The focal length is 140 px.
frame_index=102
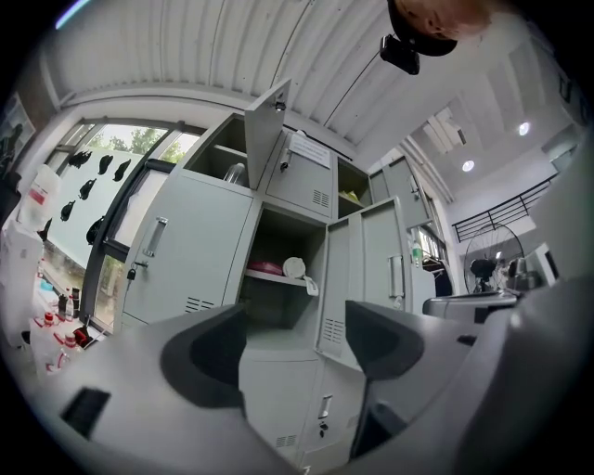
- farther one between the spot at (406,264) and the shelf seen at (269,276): shelf seen at (269,276)
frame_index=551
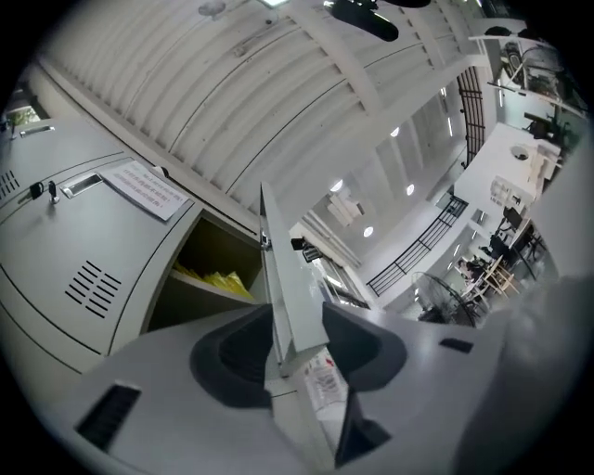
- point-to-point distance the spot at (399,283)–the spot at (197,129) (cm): 786.0
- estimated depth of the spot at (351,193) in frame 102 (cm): 81.8
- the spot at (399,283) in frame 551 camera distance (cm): 546.4
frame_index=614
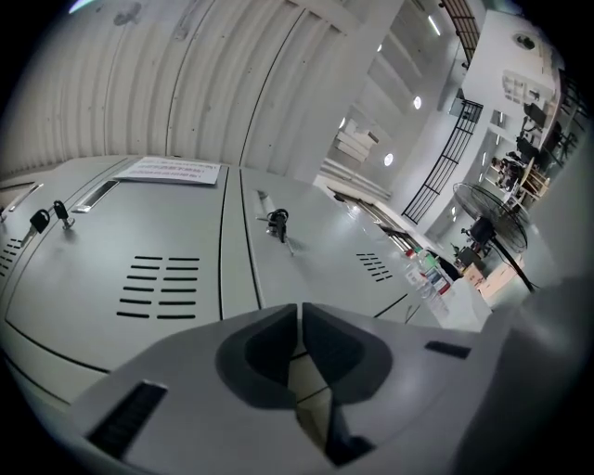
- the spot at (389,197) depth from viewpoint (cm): 611.9
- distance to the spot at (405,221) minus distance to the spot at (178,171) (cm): 481.6
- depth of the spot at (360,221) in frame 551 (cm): 558.2
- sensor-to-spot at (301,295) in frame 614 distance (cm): 14.0
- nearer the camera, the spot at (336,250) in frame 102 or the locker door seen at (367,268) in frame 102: locker door seen at (367,268) in frame 102
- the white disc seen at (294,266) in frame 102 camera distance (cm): 52.4
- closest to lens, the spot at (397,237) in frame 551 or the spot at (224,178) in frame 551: spot at (224,178) in frame 551
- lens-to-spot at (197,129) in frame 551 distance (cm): 93.1
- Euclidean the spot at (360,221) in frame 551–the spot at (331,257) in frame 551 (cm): 197.9
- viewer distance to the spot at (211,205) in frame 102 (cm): 36.0
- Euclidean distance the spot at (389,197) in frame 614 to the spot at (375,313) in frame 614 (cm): 770.5
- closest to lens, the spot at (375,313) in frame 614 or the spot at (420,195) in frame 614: spot at (375,313) in frame 614
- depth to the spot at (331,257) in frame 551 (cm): 598.8
